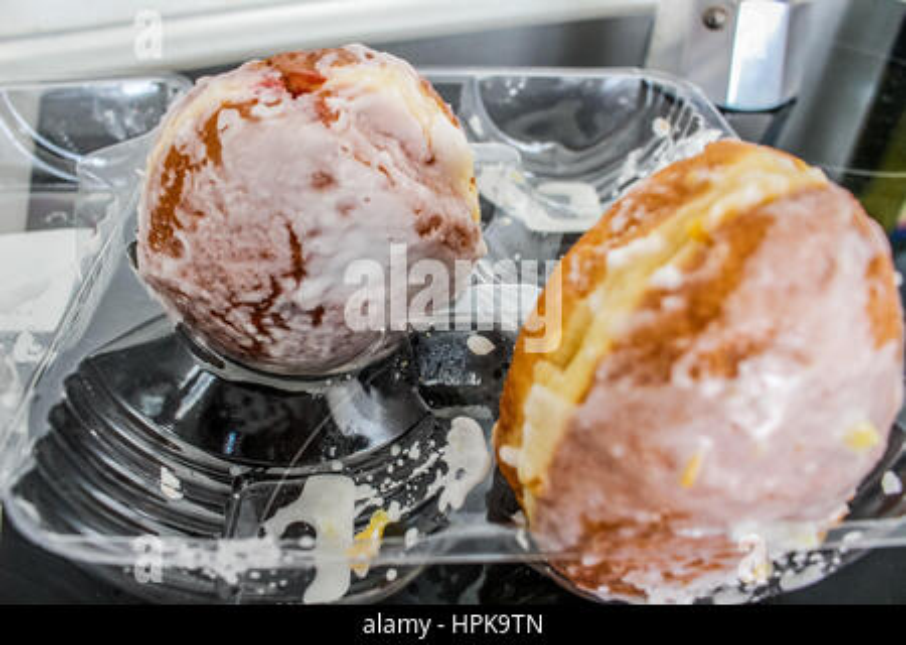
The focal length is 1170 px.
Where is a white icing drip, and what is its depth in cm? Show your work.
Location: (327, 529)
Opposite edges: (319, 476), (329, 601)
Size in pixels = √((329 − 319)² + (601 − 476)²) = 125 px
Physical size ≈ 2.9 cm
Depth = focal length × physical size / size in pixels = 1170 × 2.9 / 125 = 27.1 cm
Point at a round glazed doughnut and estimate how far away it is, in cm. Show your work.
Location: (298, 198)
Opposite edges: (158, 295), (439, 101)
Size in pixels = √((439 − 158)² + (295 − 101)²) = 341 px
Physical size ≈ 8.0 cm
Depth = focal length × physical size / size in pixels = 1170 × 8.0 / 341 = 27.4 cm
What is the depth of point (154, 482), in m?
0.28
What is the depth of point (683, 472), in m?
0.22
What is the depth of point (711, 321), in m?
0.22
